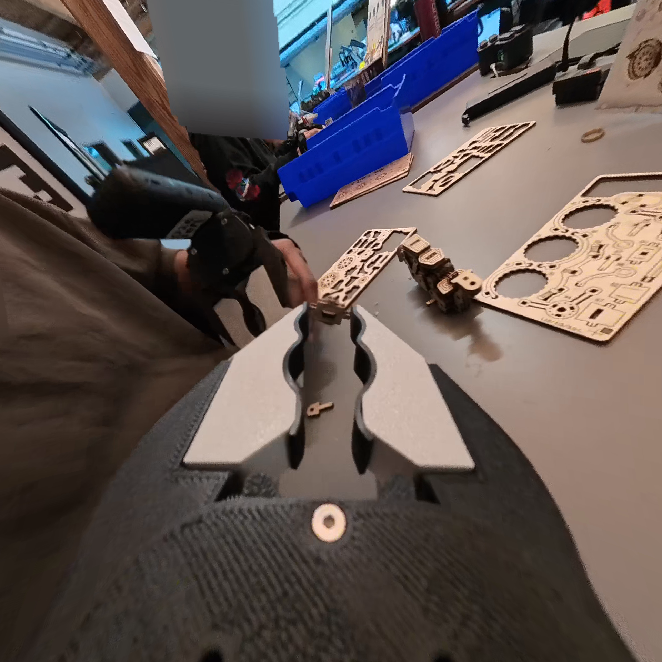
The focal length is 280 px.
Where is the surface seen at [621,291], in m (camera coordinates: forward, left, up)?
(0.170, -0.178, 0.024)

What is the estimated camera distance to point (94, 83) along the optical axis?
4.338 meters

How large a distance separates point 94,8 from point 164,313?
203.1 centimetres

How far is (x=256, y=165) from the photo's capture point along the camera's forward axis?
3.662 ft

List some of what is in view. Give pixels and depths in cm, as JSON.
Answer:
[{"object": "narrow sheet", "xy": [361, 268], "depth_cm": 35.3}, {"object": "small wooden block", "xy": [328, 313], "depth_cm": 15.1}, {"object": "half-built wooden model", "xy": [439, 277], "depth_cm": 22.3}, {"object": "tiny wooden key", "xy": [319, 409], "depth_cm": 22.9}]

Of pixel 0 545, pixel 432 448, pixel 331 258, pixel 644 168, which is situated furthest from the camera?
pixel 331 258

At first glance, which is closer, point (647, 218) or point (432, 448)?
point (432, 448)

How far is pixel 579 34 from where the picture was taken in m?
0.523

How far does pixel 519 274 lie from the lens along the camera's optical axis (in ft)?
0.726

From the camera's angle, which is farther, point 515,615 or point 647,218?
point 647,218

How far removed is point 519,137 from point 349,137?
0.978 ft

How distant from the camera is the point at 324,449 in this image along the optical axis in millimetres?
204

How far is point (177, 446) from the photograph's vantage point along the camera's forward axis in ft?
0.219

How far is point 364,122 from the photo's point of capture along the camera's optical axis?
1.698 feet

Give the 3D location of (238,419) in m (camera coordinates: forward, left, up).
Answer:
(0.073, 0.024, -0.023)

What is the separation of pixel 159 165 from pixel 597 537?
1760 mm

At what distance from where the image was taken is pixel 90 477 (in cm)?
19.2

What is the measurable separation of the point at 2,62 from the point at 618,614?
5721 mm
